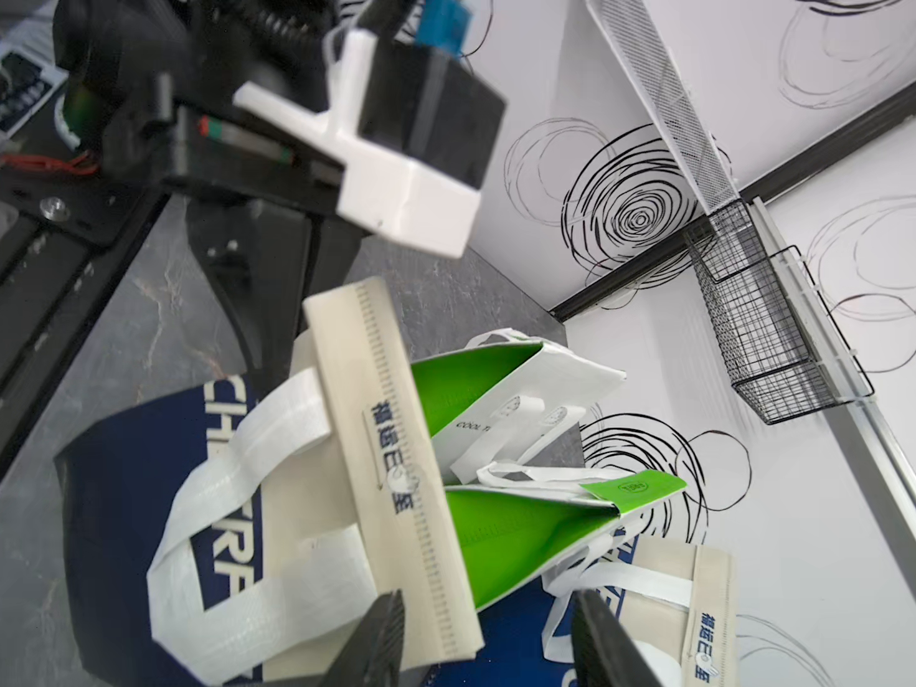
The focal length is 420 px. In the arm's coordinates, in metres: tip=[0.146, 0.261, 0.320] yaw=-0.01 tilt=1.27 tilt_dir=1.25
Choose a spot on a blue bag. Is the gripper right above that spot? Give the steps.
Blue bag: at (129, 517)
Going straight down, the gripper lands at: (301, 653)
Error right in the picture ≈ -0.061 m
Error up in the picture ≈ 0.048 m
Picture right, in the arm's axes = (cos(yaw), sin(yaw)) = (cos(-0.01), sin(-0.01)) = (1.000, -0.010)
Picture up, in the arm's axes = (-sin(yaw), cos(yaw)) = (0.010, 1.000)
Move = error right × picture right + error up × picture up = -0.061 × (1.000, -0.010) + 0.048 × (0.010, 1.000) = (-0.061, 0.049) m
Goal = tip + move = (0.146, 0.261) + (-0.061, 0.049) = (0.085, 0.310) m
Length of the move = √((-0.061)² + 0.049²) = 0.078 m
Lined up (within 0.02 m)? 0.078 ≥ 0.02, so no
